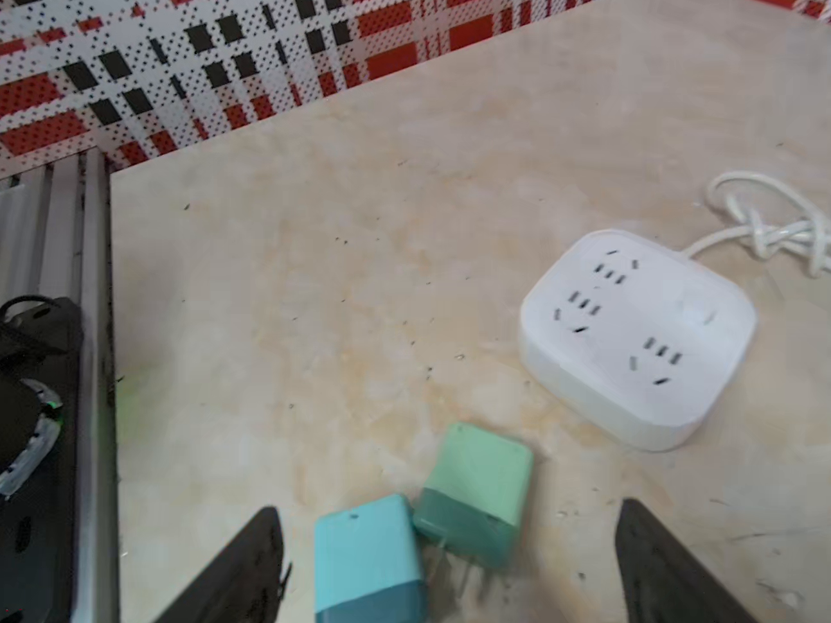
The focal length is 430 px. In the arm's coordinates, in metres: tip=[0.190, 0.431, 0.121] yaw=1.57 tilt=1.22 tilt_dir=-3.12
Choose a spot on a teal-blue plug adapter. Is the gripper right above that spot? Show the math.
Teal-blue plug adapter: at (367, 570)
Going straight down, the gripper lands at: (463, 617)
Error right in the image ≈ -0.035 m
Error up in the image ≈ 0.011 m
Image right, in the arm's axes = (cos(yaw), sin(yaw)) = (cos(1.57), sin(1.57)) = (0.001, 1.000)
Image up, in the arm's axes = (-sin(yaw), cos(yaw)) = (-1.000, 0.001)
Move = error right × image right + error up × image up = -0.035 × (0.001, 1.000) + 0.011 × (-1.000, 0.001) = (-0.011, -0.035) m
Goal = tip + move = (0.190, 0.431) + (-0.011, -0.035) = (0.179, 0.396) m
Length of the move = √((-0.011)² + (-0.035)²) = 0.037 m
Lined up (within 0.02 m)? 0.037 ≥ 0.02, so no
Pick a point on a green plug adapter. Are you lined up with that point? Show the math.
Green plug adapter: at (476, 491)
Going straight down, the gripper lands at: (463, 617)
Error right in the image ≈ 0.008 m
Error up in the image ≈ 0.036 m
Image right, in the arm's axes = (cos(yaw), sin(yaw)) = (cos(1.57), sin(1.57)) = (0.001, 1.000)
Image up, in the arm's axes = (-sin(yaw), cos(yaw)) = (-1.000, 0.001)
Move = error right × image right + error up × image up = 0.008 × (0.001, 1.000) + 0.036 × (-1.000, 0.001) = (-0.036, 0.008) m
Goal = tip + move = (0.190, 0.431) + (-0.036, 0.008) = (0.154, 0.439) m
Length of the move = √((-0.036)² + 0.008²) = 0.037 m
Lined up (within 0.02 m)? 0.037 ≥ 0.02, so no
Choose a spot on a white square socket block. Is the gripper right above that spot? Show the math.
White square socket block: at (638, 337)
Going straight down, the gripper lands at: (463, 617)
Error right in the image ≈ 0.091 m
Error up in the image ≈ 0.098 m
Image right, in the arm's axes = (cos(yaw), sin(yaw)) = (cos(1.57), sin(1.57)) = (0.001, 1.000)
Image up, in the arm's axes = (-sin(yaw), cos(yaw)) = (-1.000, 0.001)
Move = error right × image right + error up × image up = 0.091 × (0.001, 1.000) + 0.098 × (-1.000, 0.001) = (-0.098, 0.091) m
Goal = tip + move = (0.190, 0.431) + (-0.098, 0.091) = (0.092, 0.522) m
Length of the move = √((-0.098)² + 0.091²) = 0.134 m
Lined up (within 0.02 m)? 0.134 ≥ 0.02, so no
